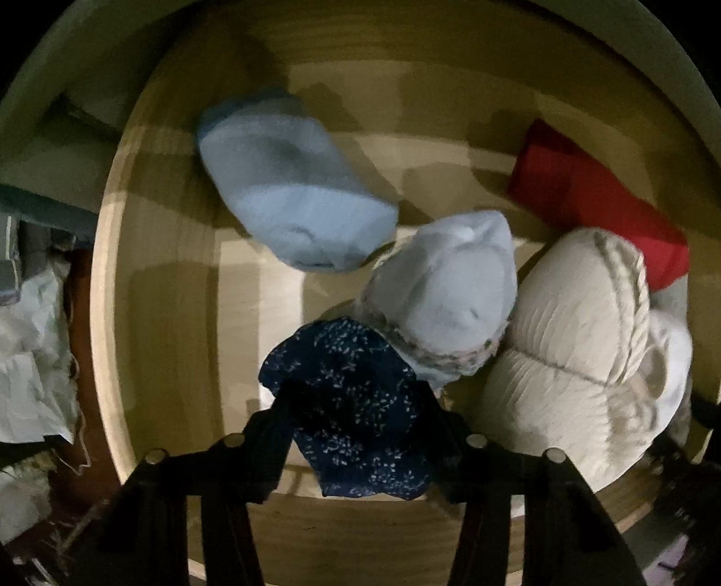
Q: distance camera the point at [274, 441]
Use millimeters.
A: approximately 80 millimeters
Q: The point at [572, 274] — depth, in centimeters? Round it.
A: approximately 9 centimeters
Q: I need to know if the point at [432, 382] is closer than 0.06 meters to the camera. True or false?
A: false
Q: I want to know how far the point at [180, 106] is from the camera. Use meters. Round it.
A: approximately 0.09 meters
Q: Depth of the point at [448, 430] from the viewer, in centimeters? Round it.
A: approximately 8 centimeters
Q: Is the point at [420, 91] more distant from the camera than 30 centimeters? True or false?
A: false
